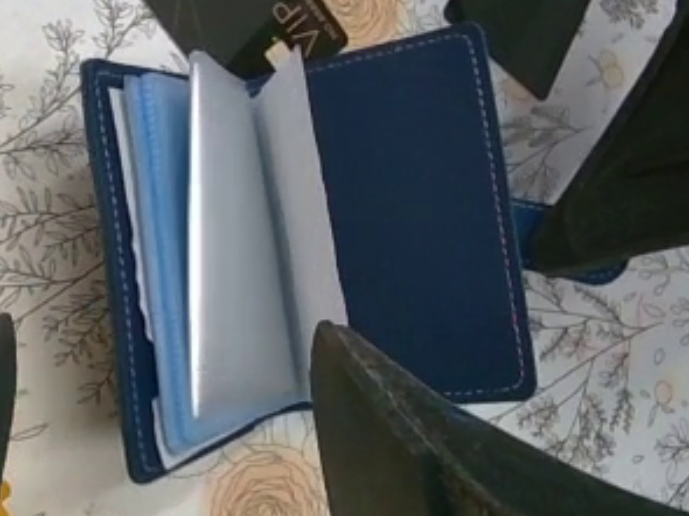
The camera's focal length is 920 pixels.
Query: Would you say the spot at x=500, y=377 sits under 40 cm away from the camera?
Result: Yes.
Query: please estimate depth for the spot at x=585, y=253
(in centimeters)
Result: ~29 cm.
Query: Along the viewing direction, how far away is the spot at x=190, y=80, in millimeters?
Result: ~231 mm.
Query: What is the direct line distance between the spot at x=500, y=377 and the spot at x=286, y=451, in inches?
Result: ~3 in.
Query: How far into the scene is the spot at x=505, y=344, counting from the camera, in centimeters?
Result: ~25 cm.
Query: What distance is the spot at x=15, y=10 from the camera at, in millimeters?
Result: ~250 mm.
